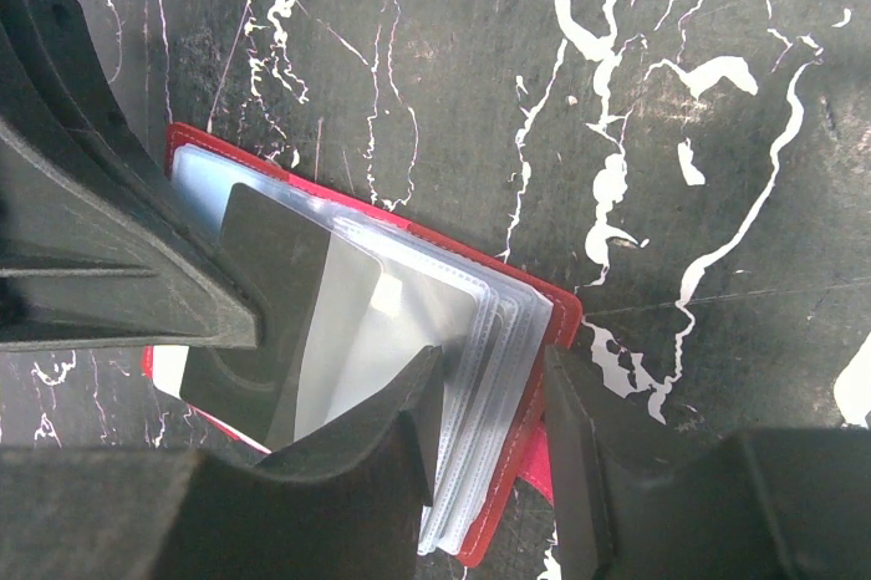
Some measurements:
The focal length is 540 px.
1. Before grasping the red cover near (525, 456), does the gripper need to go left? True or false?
false
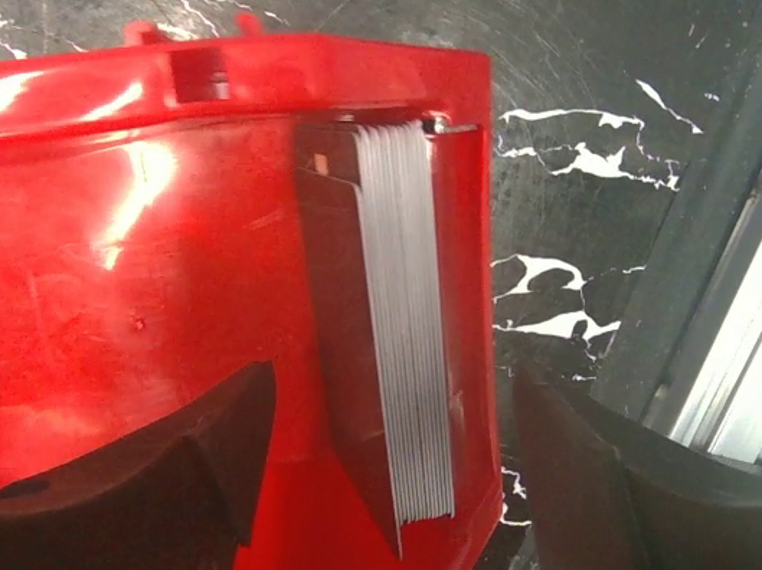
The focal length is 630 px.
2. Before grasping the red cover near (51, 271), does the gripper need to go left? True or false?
true
